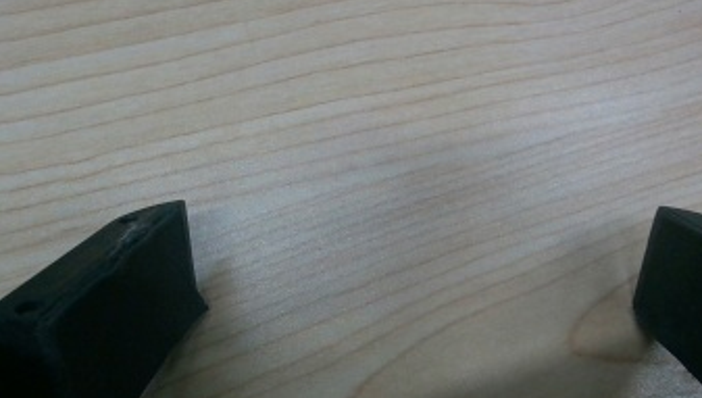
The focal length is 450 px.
1. What depth would a depth sensor at the camera report for pixel x=544, y=390?
3.4 inches.
2. What's the front-to-back distance from pixel x=517, y=278 to pixel x=584, y=59, relative to the camera?
1.0 inches.
3. From the camera, how far is pixel x=519, y=384?
3.4 inches.
